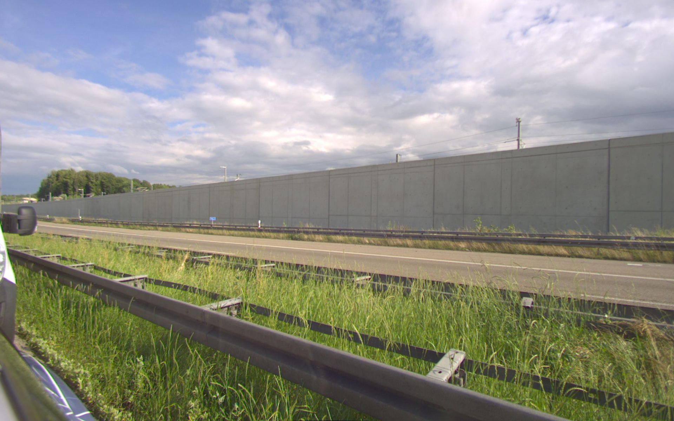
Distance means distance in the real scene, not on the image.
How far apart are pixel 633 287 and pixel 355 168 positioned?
76.2 ft

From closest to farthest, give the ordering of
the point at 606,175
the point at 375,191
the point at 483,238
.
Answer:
the point at 483,238, the point at 606,175, the point at 375,191

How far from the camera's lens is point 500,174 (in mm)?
22534

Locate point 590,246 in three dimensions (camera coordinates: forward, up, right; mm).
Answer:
(14617, -1506, 10811)

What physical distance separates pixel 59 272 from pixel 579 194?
2334 centimetres

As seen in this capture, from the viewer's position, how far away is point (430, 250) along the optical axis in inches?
714

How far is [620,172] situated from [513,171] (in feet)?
17.0

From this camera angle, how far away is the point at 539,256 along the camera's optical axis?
1504cm

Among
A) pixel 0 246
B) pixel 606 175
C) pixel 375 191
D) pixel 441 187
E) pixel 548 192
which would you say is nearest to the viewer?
pixel 0 246

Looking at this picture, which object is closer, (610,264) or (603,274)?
(603,274)

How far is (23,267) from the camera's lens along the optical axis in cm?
691

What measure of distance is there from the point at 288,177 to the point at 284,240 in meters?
10.5

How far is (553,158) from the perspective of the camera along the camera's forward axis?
20.7 meters

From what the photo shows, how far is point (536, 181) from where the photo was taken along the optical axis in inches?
837

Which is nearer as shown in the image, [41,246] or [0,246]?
[0,246]

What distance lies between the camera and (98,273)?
208 inches

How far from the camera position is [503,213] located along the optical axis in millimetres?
22412

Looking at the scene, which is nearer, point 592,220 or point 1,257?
point 1,257

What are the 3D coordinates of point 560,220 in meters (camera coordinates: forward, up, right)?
(20.42, -0.62, 13.34)

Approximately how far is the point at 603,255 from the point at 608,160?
25.3 ft

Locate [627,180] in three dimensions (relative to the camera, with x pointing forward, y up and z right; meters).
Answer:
(18.54, 1.48, 15.68)

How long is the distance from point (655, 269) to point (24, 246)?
17.8 meters

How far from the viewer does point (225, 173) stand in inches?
3126
